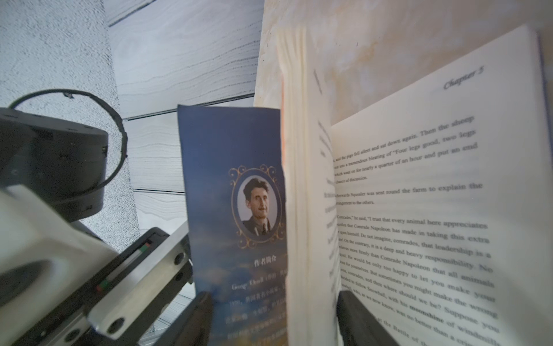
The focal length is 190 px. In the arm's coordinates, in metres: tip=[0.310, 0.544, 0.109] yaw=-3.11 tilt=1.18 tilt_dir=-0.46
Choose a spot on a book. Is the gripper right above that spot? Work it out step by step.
Book: pixel (418, 210)
Spot straight below the gripper: (394, 261)
Offset right in the image ≈ 0.015 m
Offset up in the image ≈ 0.036 m
Image right, in the arm's axes = (cos(yaw), sin(yaw)) = (cos(-3.11), sin(-3.11)) = (-1.000, -0.032)
Image up, in the arm's axes = (-sin(yaw), cos(yaw)) = (0.032, -1.000)
Move = offset right × image right + offset up × image up = 0.015 × (-1.000, -0.032) + 0.036 × (0.032, -1.000) = (-0.014, -0.036) m
Target = tip + move = (0.310, 0.544) + (-0.014, -0.036) = (0.296, 0.508) m
Distance to move = √((-0.014)² + (-0.036)²) = 0.039 m
Lined up (within 0.02 m)? 0.039 ≥ 0.02, so no
